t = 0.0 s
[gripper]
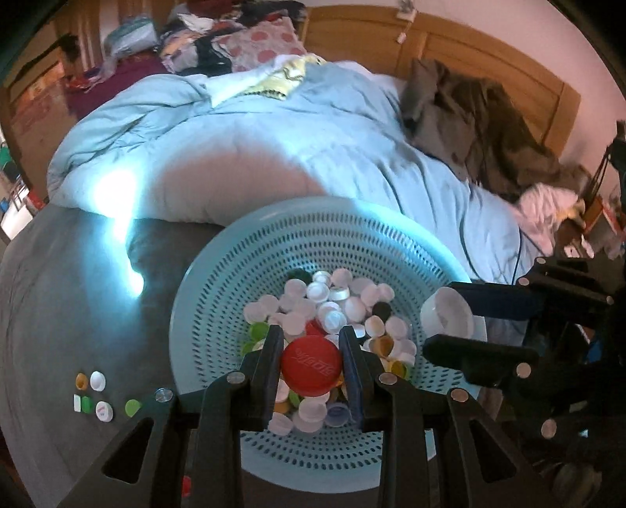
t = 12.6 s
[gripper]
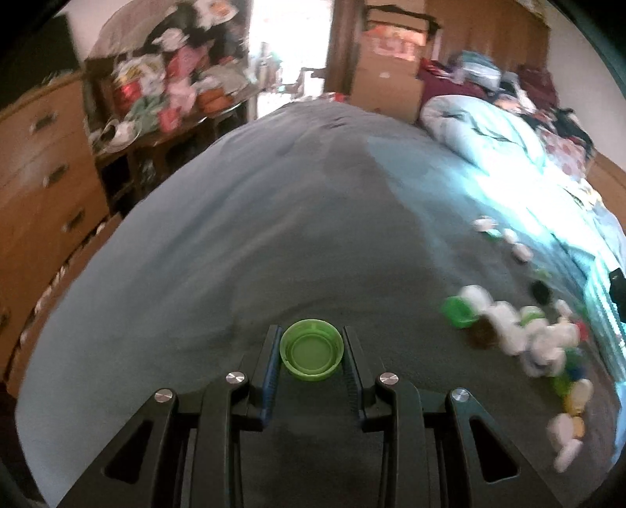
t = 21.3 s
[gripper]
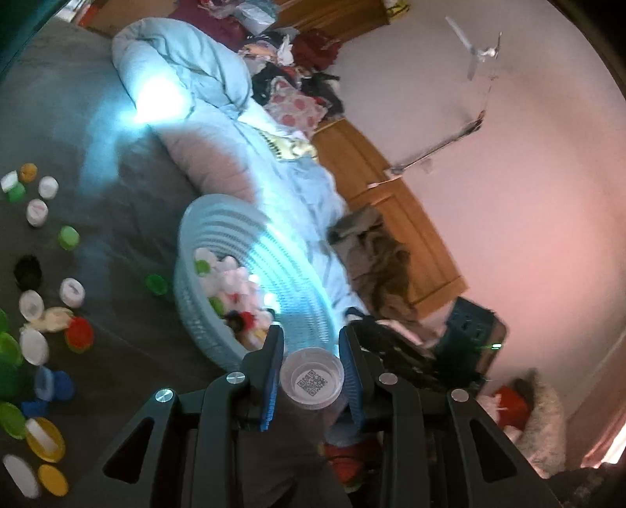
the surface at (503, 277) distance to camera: 116.3 cm
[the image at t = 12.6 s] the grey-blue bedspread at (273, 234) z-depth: 22.3 cm
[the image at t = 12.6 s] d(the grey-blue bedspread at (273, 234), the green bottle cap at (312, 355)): 14.0 cm
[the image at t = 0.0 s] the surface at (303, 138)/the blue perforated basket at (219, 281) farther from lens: the surface at (303, 138)
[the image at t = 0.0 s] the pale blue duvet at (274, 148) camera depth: 46.3 cm
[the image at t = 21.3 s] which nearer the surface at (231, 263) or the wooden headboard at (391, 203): the surface at (231, 263)
